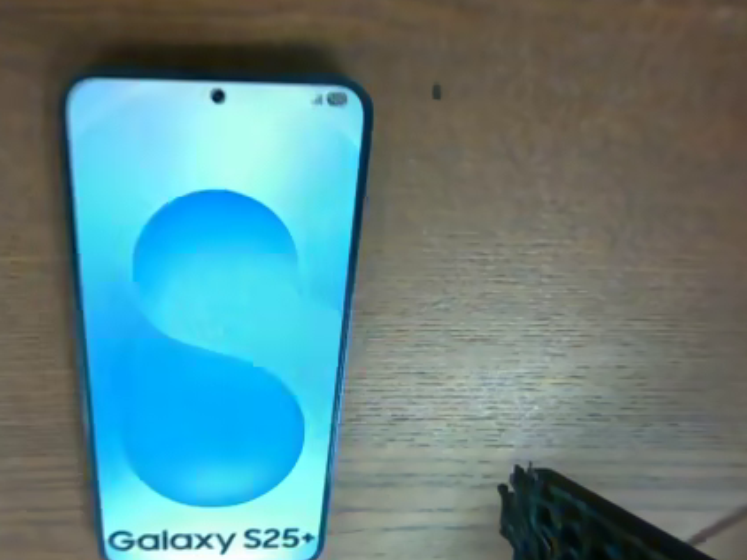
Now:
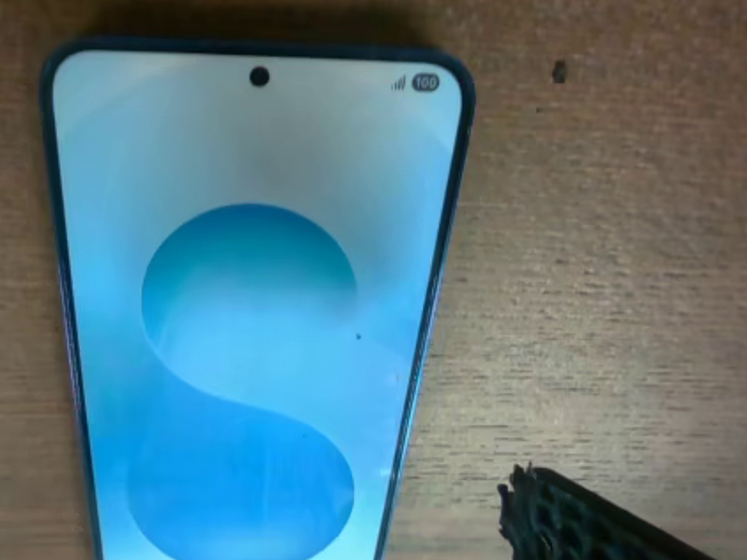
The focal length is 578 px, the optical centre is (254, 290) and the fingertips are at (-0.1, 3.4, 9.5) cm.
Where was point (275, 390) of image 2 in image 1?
[238, 342]
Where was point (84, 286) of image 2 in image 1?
[88, 257]
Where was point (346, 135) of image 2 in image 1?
[282, 138]
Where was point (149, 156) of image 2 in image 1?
[138, 155]
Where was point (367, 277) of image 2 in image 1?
[304, 247]
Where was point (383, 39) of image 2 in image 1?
[306, 68]
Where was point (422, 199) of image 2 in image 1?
[341, 185]
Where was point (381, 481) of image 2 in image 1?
[325, 419]
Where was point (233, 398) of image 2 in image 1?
[206, 347]
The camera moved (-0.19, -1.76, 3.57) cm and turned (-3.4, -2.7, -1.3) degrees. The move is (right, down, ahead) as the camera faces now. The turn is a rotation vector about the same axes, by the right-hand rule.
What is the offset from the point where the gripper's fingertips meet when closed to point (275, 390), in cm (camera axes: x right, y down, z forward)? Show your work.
Match in image 1: (238, 342)
Lens distortion: small
Without the rotation = (238, 342) rotated by (3.4, 2.7, 1.3) degrees = (264, 307)
Disparity in y = 307 - 390 = -83 px
Pixels from centre = 307 - 290 = 17 px
Depth = (focal length · move down - pixels from centre · move ahead) / disparity = (578 · (-1.76) - 17 · 3.57) / (-83) = (-1017.28 - 60.69) / (-83) = -1077.97 / (-83) = 13.0 cm
Right of the camera = (x - centre x) · depth / focal length = (275 - 254) · 13.0 / 578 = 0.5 cm
Down from the camera = (y - centre y) · depth / focal length = (390 - 290) · 13.0 / 578 = 2.2 cm
Offset = (right, down, depth) - fingertips = (0.5, 2.2, 13.0) - (-0.1, 3.4, 9.5) = (0.6, -1.2, 3.5) cm
Between the fingers? no
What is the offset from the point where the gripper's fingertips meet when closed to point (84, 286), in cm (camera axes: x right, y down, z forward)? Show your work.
Match in image 1: (88, 257)
Lens distortion: small
Without the rotation = (88, 257) rotated by (3.4, 2.7, 1.3) degrees = (117, 220)
Disparity in y = 220 - 286 = -66 px
Pixels from centre = 220 - 290 = -70 px
Depth = (focal length · move down - pixels from centre · move ahead) / disparity = (578 · (-1.76) - (-70) · 3.57) / (-66) = (-1017.28 - (-249.9)) / (-66) = -767.38 / (-66) = 11.6 cm
Right of the camera = (x - centre x) · depth / focal length = (84 - 254) · 11.6 / 578 = -3.4 cm
Down from the camera = (y - centre y) · depth / focal length = (286 - 290) · 11.6 / 578 = -0.1 cm
Offset = (right, down, depth) - fingertips = (-3.4, -0.1, 11.6) - (-0.1, 3.4, 9.5) = (-3.3, -3.5, 2.1) cm
Between the fingers? no
